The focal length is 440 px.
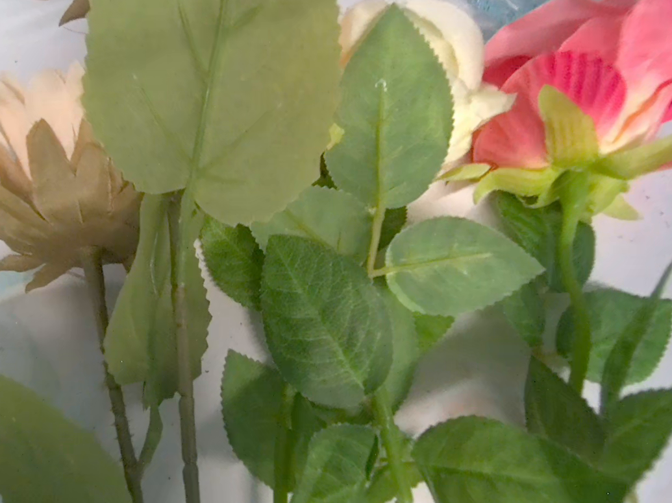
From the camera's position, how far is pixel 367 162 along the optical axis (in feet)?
0.509

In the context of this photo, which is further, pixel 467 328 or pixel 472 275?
pixel 467 328

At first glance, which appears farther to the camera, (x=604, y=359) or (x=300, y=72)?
(x=604, y=359)

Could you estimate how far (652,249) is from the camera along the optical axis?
0.212 m

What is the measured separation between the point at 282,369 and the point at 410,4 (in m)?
0.122

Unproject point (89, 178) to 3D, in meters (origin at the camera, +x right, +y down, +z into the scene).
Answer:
(-0.071, -0.020, 0.114)

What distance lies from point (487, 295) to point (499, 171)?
5.1 centimetres

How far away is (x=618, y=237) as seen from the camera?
0.693 feet

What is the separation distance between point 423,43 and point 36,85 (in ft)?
0.388

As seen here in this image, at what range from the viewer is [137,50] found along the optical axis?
109mm

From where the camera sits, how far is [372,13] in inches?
6.30

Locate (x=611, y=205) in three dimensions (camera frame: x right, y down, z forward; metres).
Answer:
(0.096, -0.014, 0.198)

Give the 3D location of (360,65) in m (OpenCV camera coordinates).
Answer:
(0.005, -0.055, 0.155)

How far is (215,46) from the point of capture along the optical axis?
0.371 feet

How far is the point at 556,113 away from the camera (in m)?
0.169

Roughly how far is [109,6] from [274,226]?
79 mm

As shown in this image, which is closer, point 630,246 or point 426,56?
point 426,56

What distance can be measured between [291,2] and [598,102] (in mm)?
105

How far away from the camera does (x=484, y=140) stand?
0.595ft

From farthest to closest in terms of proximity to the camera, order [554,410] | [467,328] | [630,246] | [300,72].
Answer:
[630,246], [467,328], [554,410], [300,72]

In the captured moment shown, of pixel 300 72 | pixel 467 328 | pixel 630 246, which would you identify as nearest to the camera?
pixel 300 72

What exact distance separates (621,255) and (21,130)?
22.0cm

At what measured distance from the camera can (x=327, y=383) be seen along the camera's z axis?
14.1cm
